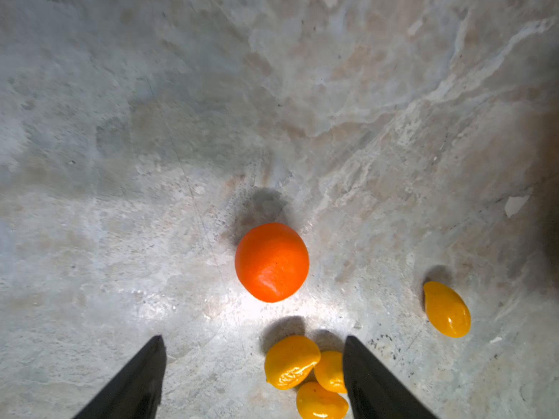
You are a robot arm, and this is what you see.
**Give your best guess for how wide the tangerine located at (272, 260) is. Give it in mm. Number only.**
40

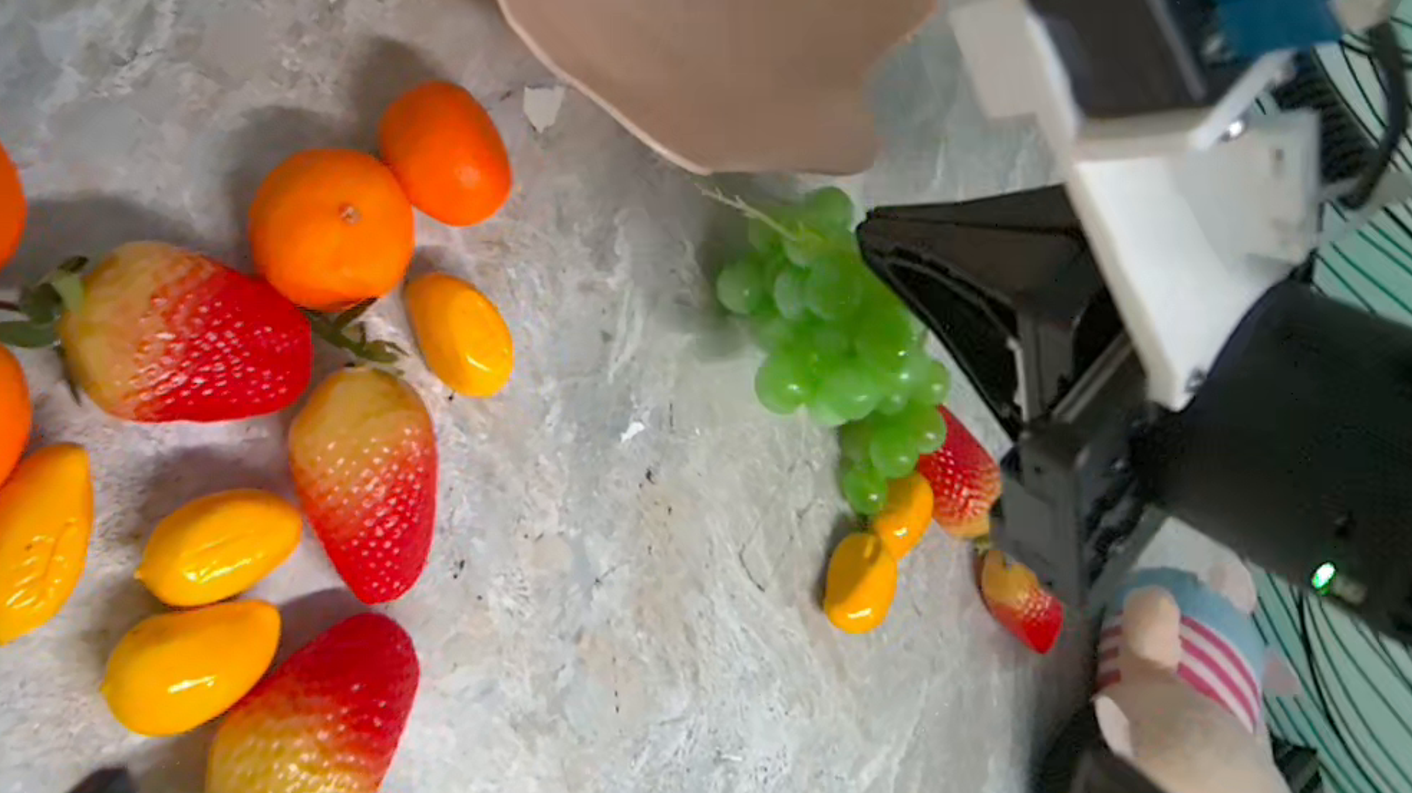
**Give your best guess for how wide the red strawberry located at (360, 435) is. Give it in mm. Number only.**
35

